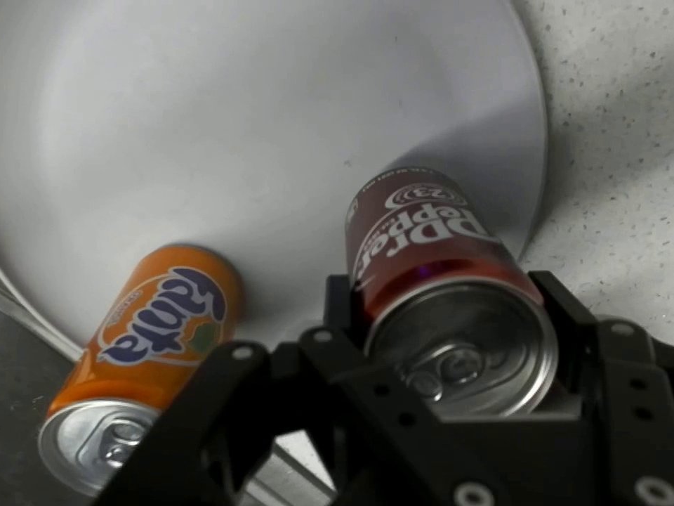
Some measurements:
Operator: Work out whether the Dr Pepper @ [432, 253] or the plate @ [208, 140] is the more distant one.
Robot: The plate is deeper.
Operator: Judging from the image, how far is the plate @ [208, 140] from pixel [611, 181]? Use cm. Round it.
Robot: 20 centimetres or so.
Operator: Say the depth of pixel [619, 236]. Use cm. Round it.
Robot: About 27 centimetres from the camera.
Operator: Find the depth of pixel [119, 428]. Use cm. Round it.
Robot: The camera is 18 centimetres from pixel [119, 428].
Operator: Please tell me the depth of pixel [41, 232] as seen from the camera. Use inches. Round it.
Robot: It's 10 inches away.
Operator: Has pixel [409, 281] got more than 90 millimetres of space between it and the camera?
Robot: yes
